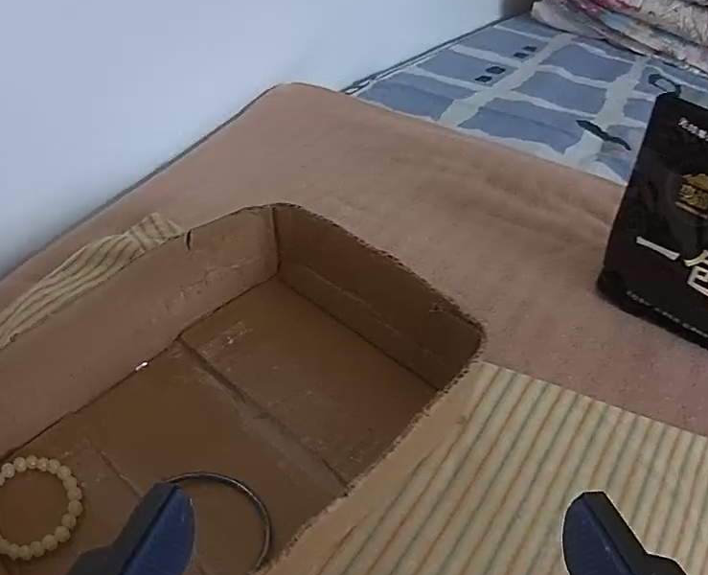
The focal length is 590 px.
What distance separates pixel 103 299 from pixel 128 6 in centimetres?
27.9

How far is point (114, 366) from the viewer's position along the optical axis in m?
0.319

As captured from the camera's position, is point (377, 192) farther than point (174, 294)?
Yes

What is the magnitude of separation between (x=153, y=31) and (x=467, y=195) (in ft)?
1.022

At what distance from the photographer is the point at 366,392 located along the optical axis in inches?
12.67

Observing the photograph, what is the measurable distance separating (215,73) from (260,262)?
0.272 metres

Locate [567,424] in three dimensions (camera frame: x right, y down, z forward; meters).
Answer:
(0.121, 0.076, 0.312)

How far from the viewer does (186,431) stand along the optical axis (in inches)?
11.74

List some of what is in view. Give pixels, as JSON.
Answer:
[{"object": "beaded bracelet", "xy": [31, 507]}]

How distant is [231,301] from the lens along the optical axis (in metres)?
0.369

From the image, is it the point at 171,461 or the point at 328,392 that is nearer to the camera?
the point at 171,461

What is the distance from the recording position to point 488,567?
248 millimetres

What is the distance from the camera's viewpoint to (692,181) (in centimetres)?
33.2

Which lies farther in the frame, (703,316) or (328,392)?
(703,316)

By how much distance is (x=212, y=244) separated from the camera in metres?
0.345

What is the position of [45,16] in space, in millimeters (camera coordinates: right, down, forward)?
(-233, -209, 369)

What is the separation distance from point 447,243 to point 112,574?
388 mm

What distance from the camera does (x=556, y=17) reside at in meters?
0.999
